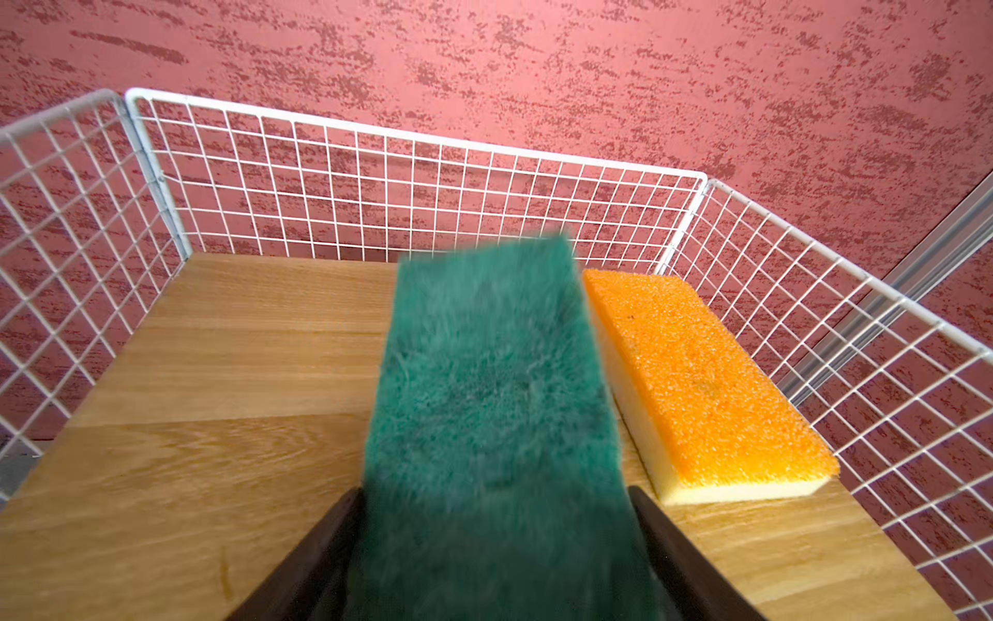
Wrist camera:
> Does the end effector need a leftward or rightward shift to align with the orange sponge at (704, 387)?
Looks like right.
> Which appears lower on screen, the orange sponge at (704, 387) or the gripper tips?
The gripper tips are lower in the image.
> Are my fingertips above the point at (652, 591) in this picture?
Yes.
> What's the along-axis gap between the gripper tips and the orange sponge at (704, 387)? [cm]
That'd be 5.7 cm.
